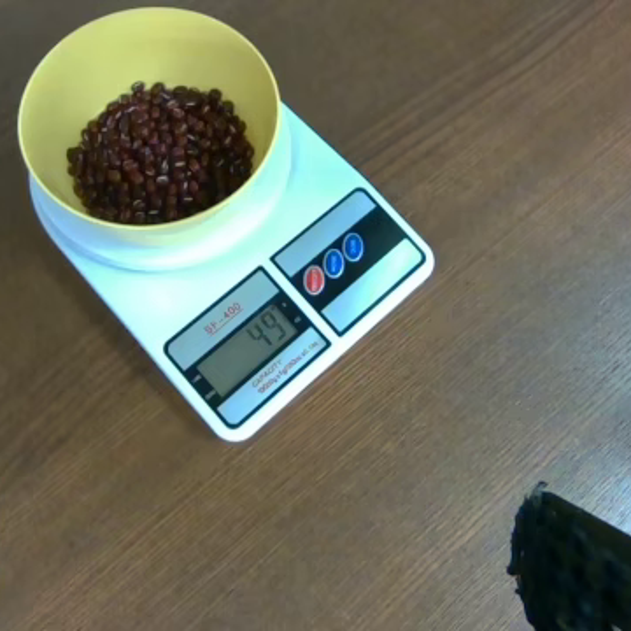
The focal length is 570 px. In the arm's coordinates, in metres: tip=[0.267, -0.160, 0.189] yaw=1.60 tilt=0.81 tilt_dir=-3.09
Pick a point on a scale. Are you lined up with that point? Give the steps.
Scale: at (244, 321)
Going straight down, the gripper lands at: (264, 522)
Gap right in the image ≈ -0.011 m
Gap up in the image ≈ 0.098 m
Image right, in the arm's axes = (cos(yaw), sin(yaw)) = (cos(1.60), sin(1.60)) = (-0.029, 1.000)
Image up, in the arm's axes = (-sin(yaw), cos(yaw)) = (-1.000, -0.029)
Move = gap right * image right + gap up * image up = -0.011 * (-0.029, 1.000) + 0.098 * (-1.000, -0.029) = (-0.098, -0.014) m
Target = tip + move = (0.267, -0.160) + (-0.098, -0.014) = (0.169, -0.174) m
Distance to move = sqrt((-0.098)^2 + (-0.014)^2) = 0.099 m
Lined up (within 0.02 m)? 0.099 >= 0.02, so no
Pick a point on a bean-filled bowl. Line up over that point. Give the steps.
Bean-filled bowl: at (149, 104)
Going straight down, the gripper lands at: (264, 522)
Gap right in the image ≈ -0.062 m
Gap up in the image ≈ 0.210 m
Image right, in the arm's axes = (cos(yaw), sin(yaw)) = (cos(1.60), sin(1.60)) = (-0.029, 1.000)
Image up, in the arm's axes = (-sin(yaw), cos(yaw)) = (-1.000, -0.029)
Move = gap right * image right + gap up * image up = -0.062 * (-0.029, 1.000) + 0.210 * (-1.000, -0.029) = (-0.208, -0.068) m
Target = tip + move = (0.267, -0.160) + (-0.208, -0.068) = (0.059, -0.228) m
Distance to move = sqrt((-0.208)^2 + (-0.068)^2) = 0.219 m
Lined up before the move (within 0.02 m)? 0.219 >= 0.02, so no
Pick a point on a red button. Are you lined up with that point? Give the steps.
Red button: at (314, 274)
Going straight down, the gripper lands at: (264, 522)
Gap right in the image ≈ 0.026 m
Gap up in the image ≈ 0.125 m
Image right, in the arm's axes = (cos(yaw), sin(yaw)) = (cos(1.60), sin(1.60)) = (-0.029, 1.000)
Image up, in the arm's axes = (-sin(yaw), cos(yaw)) = (-1.000, -0.029)
Move = gap right * image right + gap up * image up = 0.026 * (-0.029, 1.000) + 0.125 * (-1.000, -0.029) = (-0.126, 0.022) m
Target = tip + move = (0.267, -0.160) + (-0.126, 0.022) = (0.141, -0.138) m
Distance to move = sqrt((-0.126)^2 + 0.022^2) = 0.128 m
Lined up (within 0.02 m)? 0.128 >= 0.02, so no
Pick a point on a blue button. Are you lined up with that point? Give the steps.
Blue button: at (353, 242)
Going straight down, the gripper lands at: (264, 522)
Gap right in the image ≈ 0.047 m
Gap up in the image ≈ 0.144 m
Image right, in the arm's axes = (cos(yaw), sin(yaw)) = (cos(1.60), sin(1.60)) = (-0.029, 1.000)
Image up, in the arm's axes = (-sin(yaw), cos(yaw)) = (-1.000, -0.029)
Move = gap right * image right + gap up * image up = 0.047 * (-0.029, 1.000) + 0.144 * (-1.000, -0.029) = (-0.145, 0.043) m
Target = tip + move = (0.267, -0.160) + (-0.145, 0.043) = (0.122, -0.117) m
Distance to move = sqrt((-0.145)^2 + 0.043^2) = 0.151 m
Lined up (within 0.02 m)? 0.151 >= 0.02, so no
